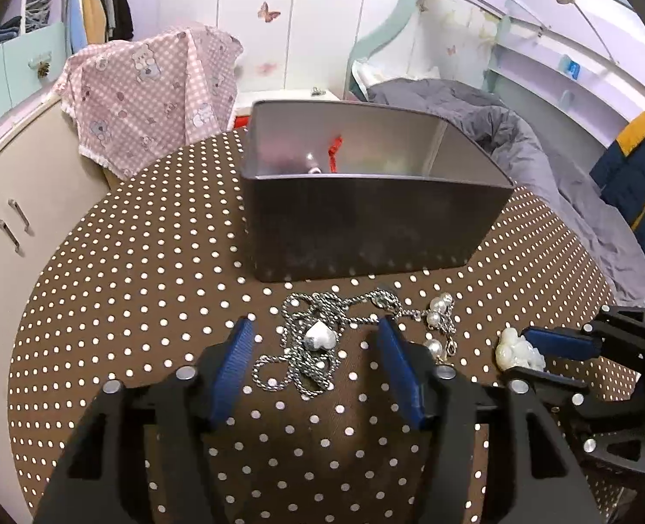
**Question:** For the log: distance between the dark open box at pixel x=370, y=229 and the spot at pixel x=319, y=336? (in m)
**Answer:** Approximately 0.055 m

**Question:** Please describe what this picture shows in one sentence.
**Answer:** Black grippers with blue tips are positioned over a brown polka-dot surface holding a silver chain with a white charm, a cluster of white beads and a dark metal box, with a bed and shelves in the background.

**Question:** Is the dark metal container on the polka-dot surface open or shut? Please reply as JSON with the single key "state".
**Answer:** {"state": "open"}

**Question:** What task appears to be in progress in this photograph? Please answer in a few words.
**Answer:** Sorting jewellery with grippers.

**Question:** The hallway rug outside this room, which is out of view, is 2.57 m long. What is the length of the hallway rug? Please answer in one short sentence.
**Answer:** The hallway rug is 2.57 m long.

